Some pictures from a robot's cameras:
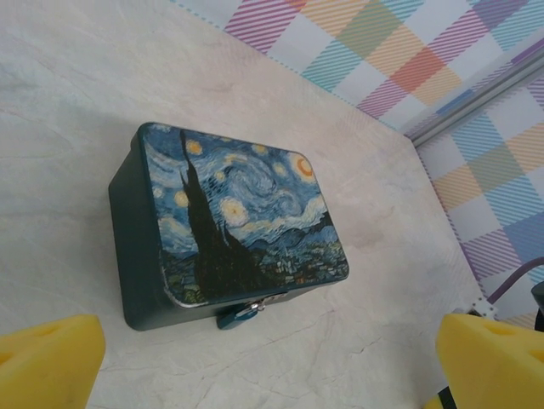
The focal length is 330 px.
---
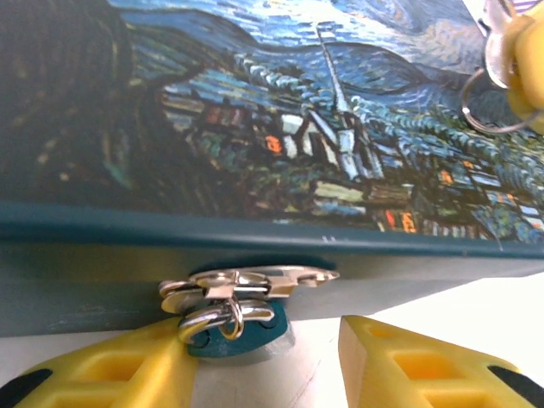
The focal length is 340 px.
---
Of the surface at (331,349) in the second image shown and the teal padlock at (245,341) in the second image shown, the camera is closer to the teal padlock at (245,341) in the second image shown.
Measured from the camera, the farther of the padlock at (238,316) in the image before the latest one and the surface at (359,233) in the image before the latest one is the surface at (359,233) in the image before the latest one.
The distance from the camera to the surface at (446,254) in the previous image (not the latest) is 0.651 m.
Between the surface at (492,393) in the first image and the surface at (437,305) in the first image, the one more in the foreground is the surface at (492,393) in the first image.
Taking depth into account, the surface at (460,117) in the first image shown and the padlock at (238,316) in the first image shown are 0.805 m apart.
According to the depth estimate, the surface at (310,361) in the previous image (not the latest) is 0.314 m from the camera.
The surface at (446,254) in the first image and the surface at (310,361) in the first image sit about 0.462 m from each other.
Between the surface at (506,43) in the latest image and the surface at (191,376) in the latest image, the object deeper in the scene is the surface at (191,376) in the latest image.
